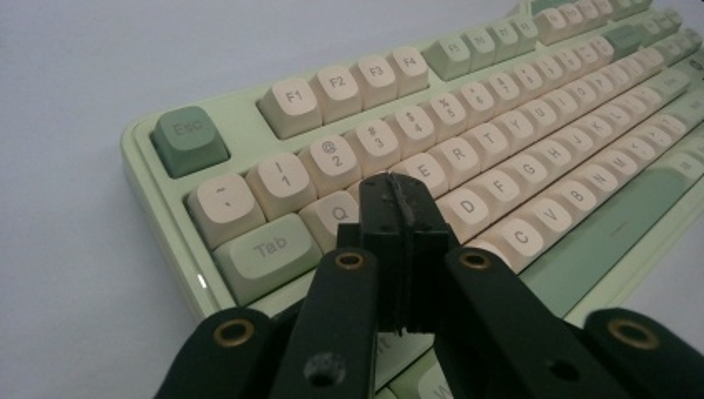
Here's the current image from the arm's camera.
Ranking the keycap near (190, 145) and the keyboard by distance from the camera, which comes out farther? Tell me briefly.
Looks like the keyboard.
